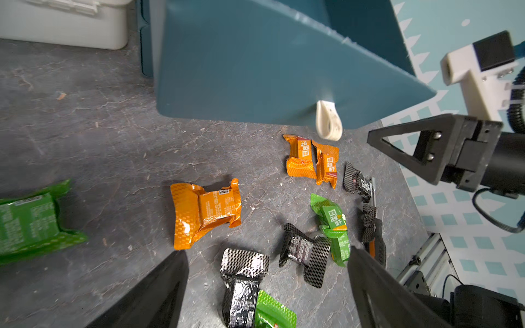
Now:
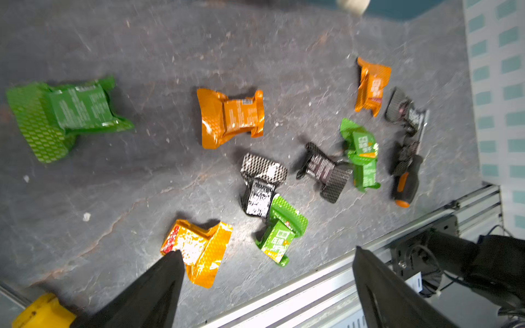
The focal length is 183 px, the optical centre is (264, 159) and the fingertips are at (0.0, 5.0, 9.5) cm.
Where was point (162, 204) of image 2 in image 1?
out of view
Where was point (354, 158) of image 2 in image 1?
[328, 232]
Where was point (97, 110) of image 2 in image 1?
[37, 226]
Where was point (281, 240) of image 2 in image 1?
out of view
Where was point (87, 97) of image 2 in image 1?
[27, 212]
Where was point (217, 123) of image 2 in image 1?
[192, 219]
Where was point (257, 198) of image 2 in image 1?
[240, 301]
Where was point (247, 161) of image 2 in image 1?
[227, 257]
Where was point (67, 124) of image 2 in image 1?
out of view
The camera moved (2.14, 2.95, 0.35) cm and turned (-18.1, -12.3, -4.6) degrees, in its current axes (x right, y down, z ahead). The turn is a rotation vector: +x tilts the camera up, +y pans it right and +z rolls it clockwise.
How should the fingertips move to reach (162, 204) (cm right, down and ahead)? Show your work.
Match in image 1: out of view, so can't triangulate
Depth by eye ≈ 21.4 cm
Right of the camera ≈ -12.0 cm
Down from the camera ≈ 5.0 cm
Offset = (right, down, depth) − fingertips = (-12.0, 5.0, 21.4) − (0.0, 5.0, 9.5) = (-12.0, 0.0, 11.9) cm
If I closed now, would that point be between the fingertips? no
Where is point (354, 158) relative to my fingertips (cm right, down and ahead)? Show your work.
Match in image 1: (328, 232)
Lens distortion: small, but non-square pixels can throw off triangulation
Depth by eye ≈ 28.3 cm
Right of the camera = (x − centre x) × depth / focal length = (354 − 264) × 28.3 / 183 = 13.9 cm
Down from the camera = (y − centre y) × depth / focal length = (158 − 159) × 28.3 / 183 = -0.2 cm
Offset = (right, down, depth) − fingertips = (13.9, -0.2, 28.3) − (0.0, 5.0, 9.5) = (13.9, -5.2, 18.8) cm
If I closed now, would that point be between the fingertips? no
